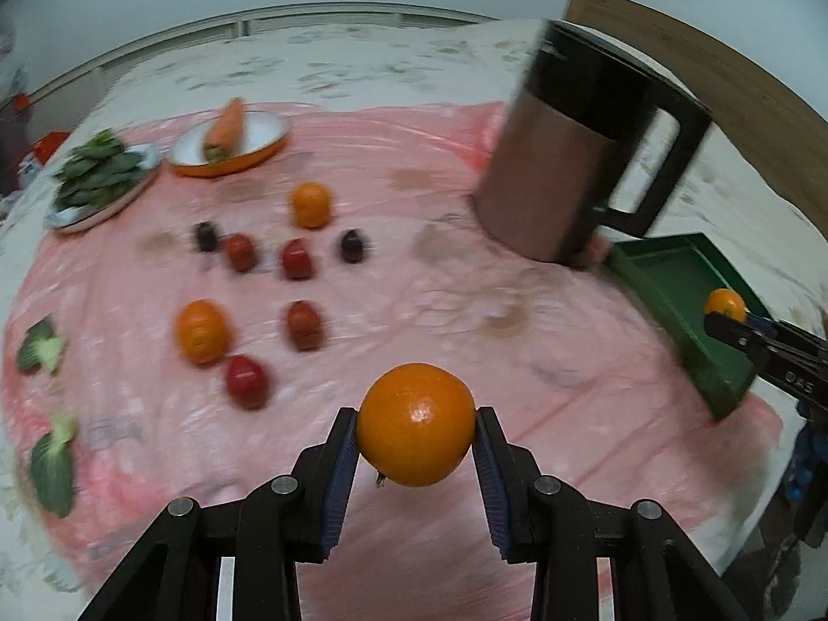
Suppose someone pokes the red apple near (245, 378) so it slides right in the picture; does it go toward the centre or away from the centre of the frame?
Toward the centre
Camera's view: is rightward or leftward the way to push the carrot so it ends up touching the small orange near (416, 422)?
Rightward
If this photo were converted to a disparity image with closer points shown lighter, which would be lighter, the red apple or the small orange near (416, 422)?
The small orange
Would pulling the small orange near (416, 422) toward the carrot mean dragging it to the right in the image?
No
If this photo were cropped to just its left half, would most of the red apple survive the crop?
Yes
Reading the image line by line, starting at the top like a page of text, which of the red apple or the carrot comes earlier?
The carrot
